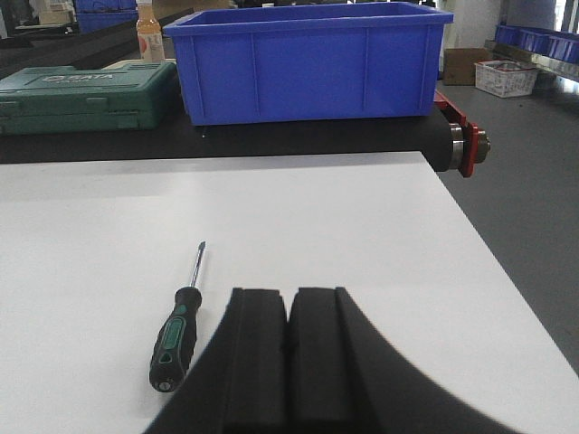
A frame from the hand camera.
Depth reading at the spot at pixel (304, 254)?
=> 514 mm
How far does the spot at pixel (479, 136) lie from the point of view of this shot?
=> 781 mm
When you look at this picture and think about how far things are from the camera, which would you say is nearer, the spot at pixel (61, 331) or the spot at pixel (353, 83)?
=> the spot at pixel (61, 331)
